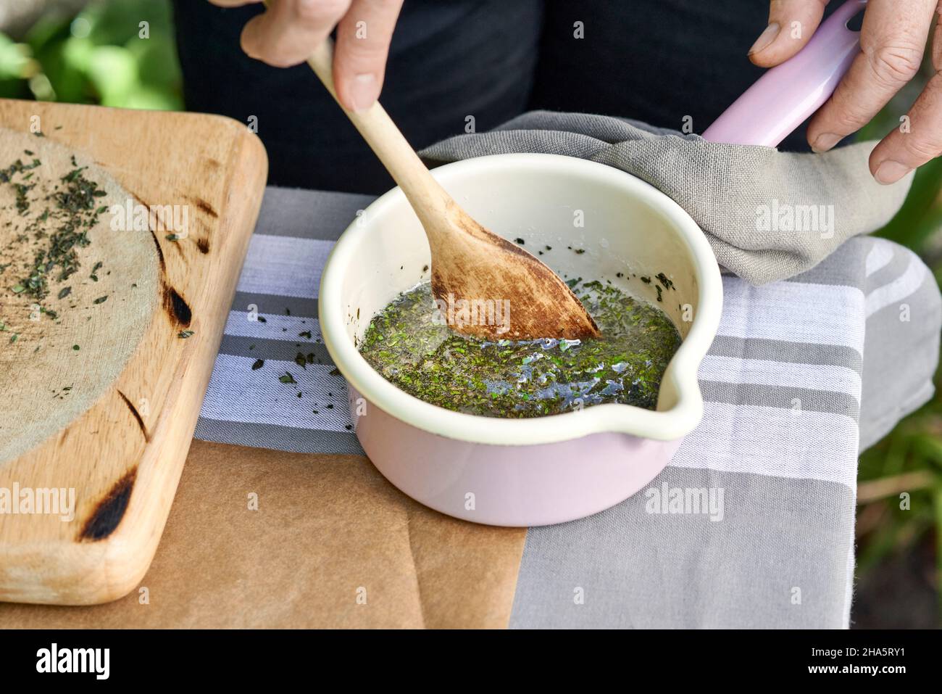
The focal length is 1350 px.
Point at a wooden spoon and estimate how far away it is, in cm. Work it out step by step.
Position in the image: (468, 241)
Opposite edges: (310, 56), (553, 336)
Apparent span = sqrt((553 - 310)**2 + (336 - 56)**2) = 371 px
Physical span ~ 14.6 cm
Distance = focal length * physical span / apparent span = 1350 * 14.6 / 371 = 53.1 cm
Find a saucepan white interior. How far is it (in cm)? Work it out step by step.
Position in the image: (580, 244)
Opposite edges: (322, 281), (721, 284)
Apparent span = sqrt((721 - 322)**2 + (284 - 281)**2) = 399 px
Physical span ~ 16.0 cm
Distance = focal length * physical span / apparent span = 1350 * 16.0 / 399 = 54.1 cm
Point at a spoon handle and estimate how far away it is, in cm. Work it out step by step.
Position in the image: (386, 143)
Opposite edges: (314, 49), (443, 217)
Apparent span = sqrt((443 - 314)**2 + (217 - 49)**2) = 212 px
Physical span ~ 7.9 cm
Distance = focal length * physical span / apparent span = 1350 * 7.9 / 212 = 50.3 cm
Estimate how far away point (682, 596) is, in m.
0.492
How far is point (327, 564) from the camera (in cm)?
50.2
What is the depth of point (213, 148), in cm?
60.4
